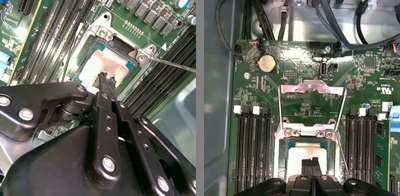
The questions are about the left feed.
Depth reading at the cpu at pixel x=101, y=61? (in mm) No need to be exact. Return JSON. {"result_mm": 165}
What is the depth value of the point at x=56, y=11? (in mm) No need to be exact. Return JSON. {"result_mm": 145}
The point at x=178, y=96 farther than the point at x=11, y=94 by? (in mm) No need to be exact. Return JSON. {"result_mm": 122}
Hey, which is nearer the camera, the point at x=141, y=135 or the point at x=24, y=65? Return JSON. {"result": "point at x=141, y=135"}
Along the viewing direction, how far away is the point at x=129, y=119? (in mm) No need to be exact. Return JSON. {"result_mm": 112}
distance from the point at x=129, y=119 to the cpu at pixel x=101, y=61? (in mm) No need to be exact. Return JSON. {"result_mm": 76}
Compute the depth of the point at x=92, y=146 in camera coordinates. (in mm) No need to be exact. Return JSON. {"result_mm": 69}
